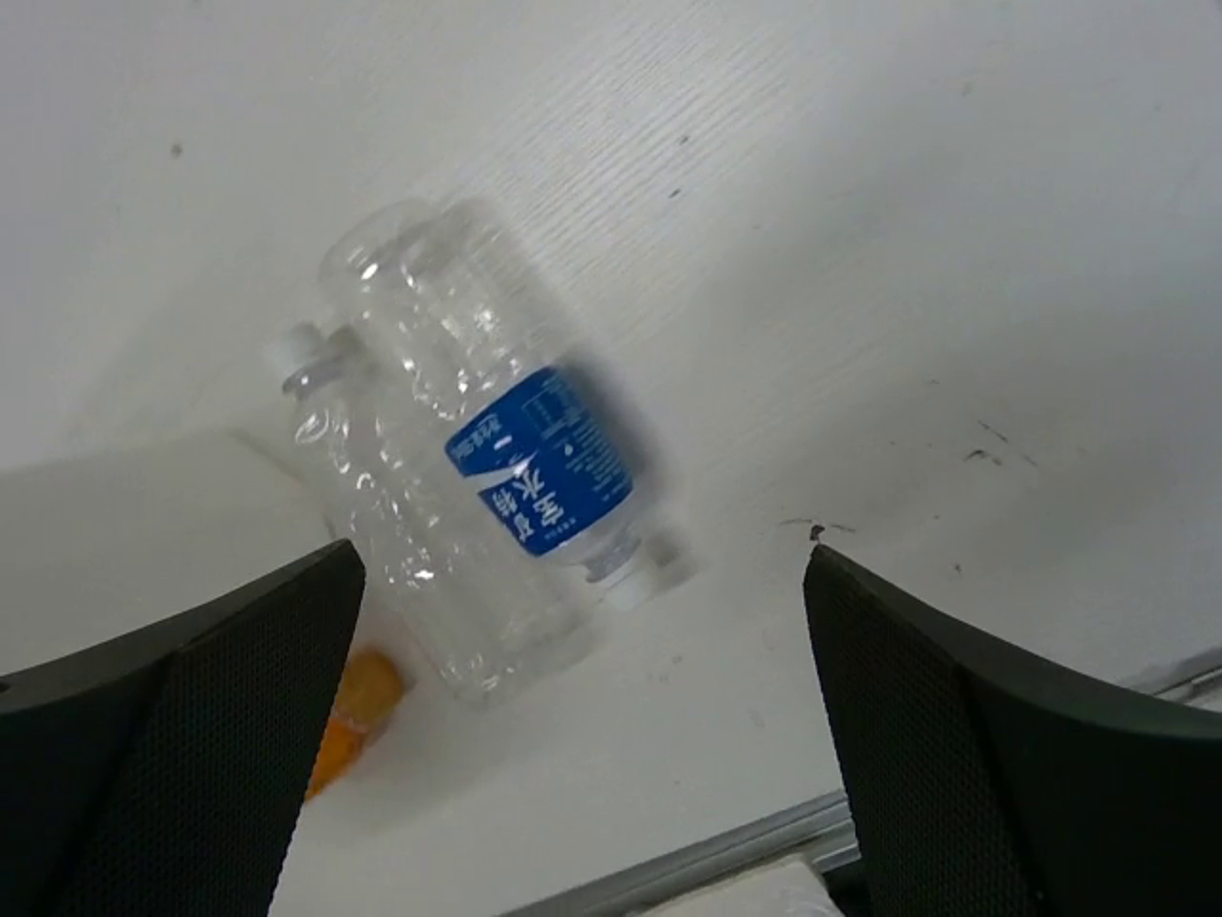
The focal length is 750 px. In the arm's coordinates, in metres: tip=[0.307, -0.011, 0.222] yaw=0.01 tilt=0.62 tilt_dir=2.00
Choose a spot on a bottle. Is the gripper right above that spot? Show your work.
Bottle: at (489, 409)
Where the gripper would land: (731, 361)
Offset right in the picture: about -0.095 m
Offset up in the picture: about -0.016 m
Picture right, in the arm's axes = (cos(yaw), sin(yaw)) = (cos(0.01), sin(0.01)) = (1.000, 0.010)
Picture up, in the arm's axes = (-sin(yaw), cos(yaw)) = (-0.010, 1.000)
Move = offset right * picture right + offset up * picture up = -0.095 * (1.000, 0.010) + (-0.016) * (-0.010, 1.000) = (-0.095, -0.017) m
Target = tip + move = (0.307, -0.011) + (-0.095, -0.017) = (0.212, -0.028) m
Distance to move = sqrt((-0.095)^2 + (-0.017)^2) = 0.097 m
Lined up (within 0.02 m)? 0.097 >= 0.02, so no
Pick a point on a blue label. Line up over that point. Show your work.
Blue label: at (545, 469)
Where the gripper would land: (731, 361)
Offset right in the picture: about -0.069 m
Offset up in the picture: about -0.040 m
Picture right, in the arm's axes = (cos(yaw), sin(yaw)) = (cos(0.01), sin(0.01)) = (1.000, 0.010)
Picture up, in the arm's axes = (-sin(yaw), cos(yaw)) = (-0.010, 1.000)
Move = offset right * picture right + offset up * picture up = -0.069 * (1.000, 0.010) + (-0.040) * (-0.010, 1.000) = (-0.069, -0.041) m
Target = tip + move = (0.307, -0.011) + (-0.069, -0.041) = (0.238, -0.052) m
Distance to move = sqrt((-0.069)^2 + (-0.041)^2) = 0.080 m
Lined up already (within 0.02 m)? 0.080 >= 0.02, so no
